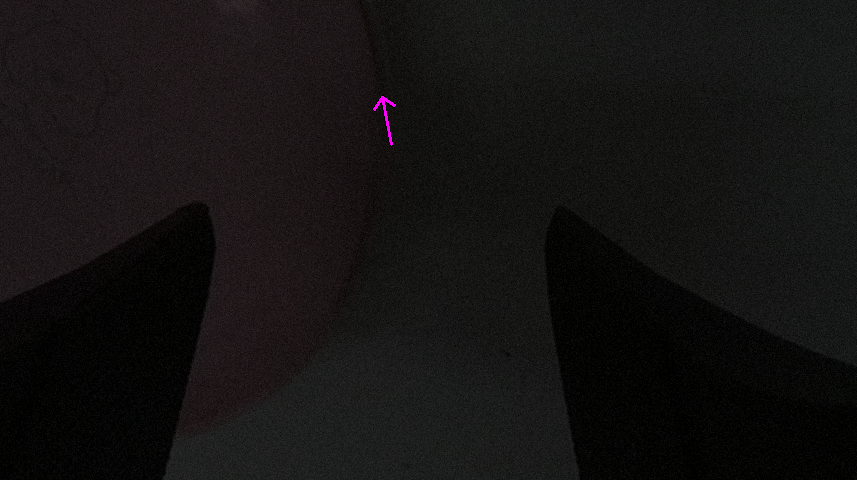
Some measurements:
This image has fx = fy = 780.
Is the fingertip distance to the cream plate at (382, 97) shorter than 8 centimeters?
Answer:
Yes
